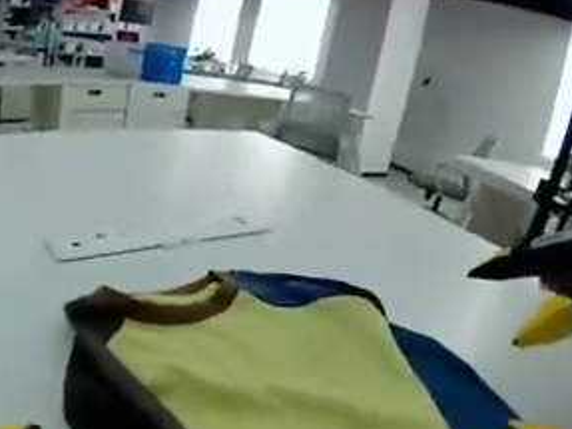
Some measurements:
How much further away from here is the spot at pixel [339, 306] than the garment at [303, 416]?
10.6 cm

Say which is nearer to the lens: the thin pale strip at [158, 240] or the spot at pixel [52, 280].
The spot at pixel [52, 280]

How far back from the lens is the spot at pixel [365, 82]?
422.1 cm

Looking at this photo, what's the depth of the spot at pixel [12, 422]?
20.1 cm

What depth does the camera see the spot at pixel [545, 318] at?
24.3 cm

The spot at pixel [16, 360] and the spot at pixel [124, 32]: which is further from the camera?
The spot at pixel [124, 32]

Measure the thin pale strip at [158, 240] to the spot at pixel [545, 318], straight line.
40.6 cm

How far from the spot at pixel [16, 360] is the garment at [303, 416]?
21.6 cm

